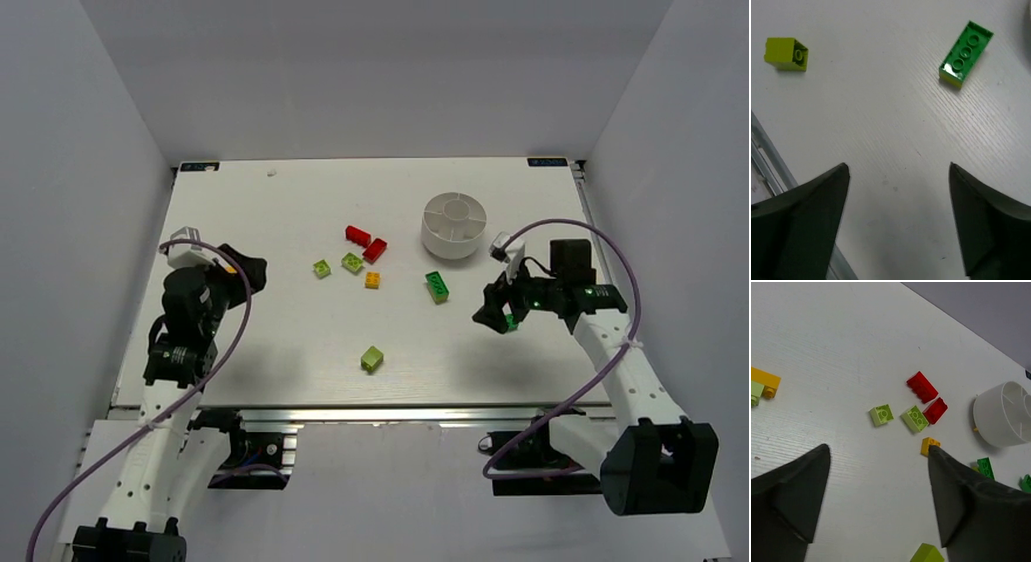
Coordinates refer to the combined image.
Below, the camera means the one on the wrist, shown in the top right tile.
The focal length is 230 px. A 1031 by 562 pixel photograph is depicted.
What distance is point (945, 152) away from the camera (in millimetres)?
274

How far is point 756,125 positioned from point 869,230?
0.22m

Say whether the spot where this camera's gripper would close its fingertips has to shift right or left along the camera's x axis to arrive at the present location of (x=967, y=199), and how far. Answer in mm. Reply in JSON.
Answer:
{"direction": "right", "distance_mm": 29}

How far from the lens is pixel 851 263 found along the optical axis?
292mm

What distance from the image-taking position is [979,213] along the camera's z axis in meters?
0.08

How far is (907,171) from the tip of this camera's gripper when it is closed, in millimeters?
136

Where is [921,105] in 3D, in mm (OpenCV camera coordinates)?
(39, -43, 284)

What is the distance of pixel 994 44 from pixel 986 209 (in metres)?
0.26

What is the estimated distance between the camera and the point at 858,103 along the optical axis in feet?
1.00

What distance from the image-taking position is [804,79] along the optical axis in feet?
1.06

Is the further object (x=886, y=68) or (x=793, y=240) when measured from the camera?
(x=886, y=68)

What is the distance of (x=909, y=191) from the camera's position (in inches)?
11.04

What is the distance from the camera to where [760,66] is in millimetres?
341

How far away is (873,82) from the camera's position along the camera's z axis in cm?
30.0

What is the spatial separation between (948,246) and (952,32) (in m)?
0.26

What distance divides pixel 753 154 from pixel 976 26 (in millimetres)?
334

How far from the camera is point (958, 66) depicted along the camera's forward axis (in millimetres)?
252

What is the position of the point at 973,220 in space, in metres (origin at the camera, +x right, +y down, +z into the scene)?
(0.034, 0.033, 0.091)

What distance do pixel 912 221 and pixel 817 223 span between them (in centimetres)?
19.9

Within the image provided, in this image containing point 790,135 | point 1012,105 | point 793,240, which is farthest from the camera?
point 790,135

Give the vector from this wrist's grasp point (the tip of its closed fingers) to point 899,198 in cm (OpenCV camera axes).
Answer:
(0.5, 5.3, 13.4)

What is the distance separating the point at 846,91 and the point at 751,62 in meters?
0.15

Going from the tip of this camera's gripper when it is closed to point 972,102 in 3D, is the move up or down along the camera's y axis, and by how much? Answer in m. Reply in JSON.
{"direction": "up", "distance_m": 0.064}

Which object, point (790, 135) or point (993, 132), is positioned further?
point (790, 135)

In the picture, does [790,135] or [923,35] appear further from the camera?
[790,135]

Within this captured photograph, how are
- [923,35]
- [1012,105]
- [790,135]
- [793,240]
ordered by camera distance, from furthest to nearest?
1. [790,135]
2. [923,35]
3. [1012,105]
4. [793,240]

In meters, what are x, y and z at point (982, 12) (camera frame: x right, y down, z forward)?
(0.113, -0.158, 0.275)
